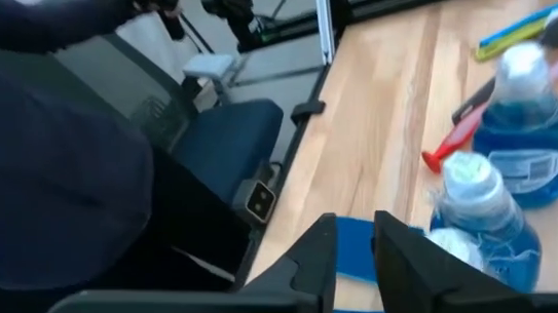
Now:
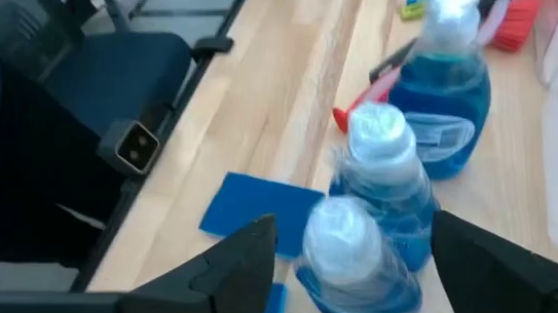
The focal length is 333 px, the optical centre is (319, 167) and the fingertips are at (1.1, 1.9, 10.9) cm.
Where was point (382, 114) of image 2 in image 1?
[470, 162]
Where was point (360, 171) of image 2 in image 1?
[456, 207]
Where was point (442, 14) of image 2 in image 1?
[511, 72]
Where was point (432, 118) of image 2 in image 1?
[518, 154]
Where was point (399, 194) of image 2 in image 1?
[493, 224]
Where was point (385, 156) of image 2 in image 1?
[477, 194]
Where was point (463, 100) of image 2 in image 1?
[547, 135]
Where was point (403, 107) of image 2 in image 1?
[488, 148]
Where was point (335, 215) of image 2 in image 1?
[443, 243]
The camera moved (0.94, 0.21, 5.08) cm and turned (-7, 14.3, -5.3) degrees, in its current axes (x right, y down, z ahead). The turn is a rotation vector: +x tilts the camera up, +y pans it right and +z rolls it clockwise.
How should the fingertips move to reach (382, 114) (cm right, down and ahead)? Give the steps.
Same point in image 1: (470, 162)
Lens distortion: small
Without the rotation = (470, 162) rotated by (7, -14.3, 5.3) degrees = (381, 132)
Shift in y = 132 - 114 = 18 px
Pixels from centre = 132 - 167 = -35 px
Depth = (focal length * move down - pixels from centre * move ahead) / shift = (333 * 0.21 - (-35) * 5.08) / 18 = (69.93 - (-177.8)) / 18 = 247.73 / 18 = 13.8 cm
Right of the camera = (x - centre x) * depth / focal length = (382 - 319) * 13.8 / 333 = 2.6 cm
Down from the camera = (y - centre y) * depth / focal length = (114 - 167) * 13.8 / 333 = -2.2 cm
From the fingertips = (right, down, depth) - fingertips = (2.6, -2.2, 13.8) - (1.1, 1.9, 10.9) = (1.5, -4.1, 2.9) cm
Between the fingers? no
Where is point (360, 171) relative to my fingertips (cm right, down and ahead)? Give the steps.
Same point in image 1: (456, 207)
Lens distortion: small
Without the rotation = (456, 207) rotated by (7, -14.3, 5.3) degrees = (363, 173)
Shift in x = 363 - 360 = 3 px, too small to triangulate
Estimated depth ≈ 14.5 cm
Right of the camera = (x - centre x) * depth / focal length = (360 - 319) * 14.5 / 333 = 1.8 cm
Down from the camera = (y - centre y) * depth / focal length = (171 - 167) * 14.5 / 333 = 0.2 cm
From the fingertips = (right, down, depth) - fingertips = (1.8, 0.2, 14.5) - (1.1, 1.9, 10.9) = (0.7, -1.7, 3.6) cm
Between the fingers? no
